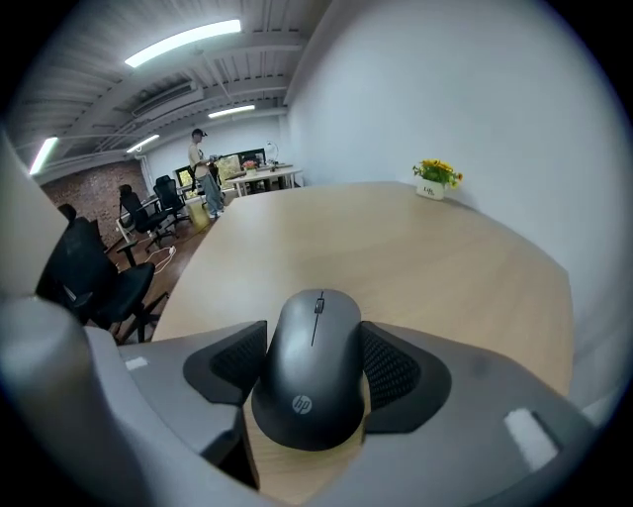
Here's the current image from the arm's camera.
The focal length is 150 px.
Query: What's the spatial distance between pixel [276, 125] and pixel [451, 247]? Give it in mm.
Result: roughly 5951 mm
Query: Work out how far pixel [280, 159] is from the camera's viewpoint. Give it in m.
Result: That's 4.697 m.
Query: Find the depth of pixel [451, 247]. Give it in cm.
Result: Around 25.0 cm.
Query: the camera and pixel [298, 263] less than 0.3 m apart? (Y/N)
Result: Y.
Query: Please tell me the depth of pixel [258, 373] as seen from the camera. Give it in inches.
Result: Looks like 2.9 in.
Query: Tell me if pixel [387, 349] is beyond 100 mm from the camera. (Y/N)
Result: N.
